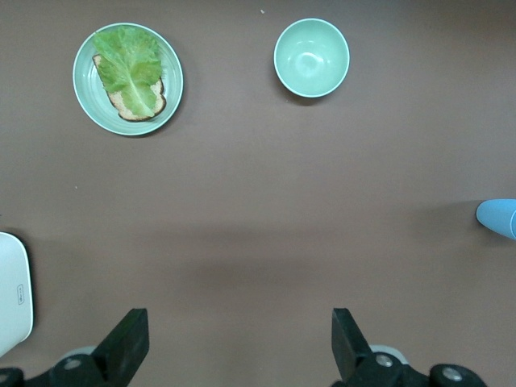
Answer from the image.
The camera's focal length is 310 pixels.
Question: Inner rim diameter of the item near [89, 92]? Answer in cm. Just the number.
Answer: 18

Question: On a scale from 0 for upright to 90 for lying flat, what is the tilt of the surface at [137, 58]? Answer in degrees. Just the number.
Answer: 79

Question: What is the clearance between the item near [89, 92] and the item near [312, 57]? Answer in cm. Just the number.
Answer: 17

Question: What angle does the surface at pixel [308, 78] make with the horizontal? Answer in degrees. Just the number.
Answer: 6

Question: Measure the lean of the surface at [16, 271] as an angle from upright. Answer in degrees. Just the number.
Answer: 3

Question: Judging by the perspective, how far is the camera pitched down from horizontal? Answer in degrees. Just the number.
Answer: 83

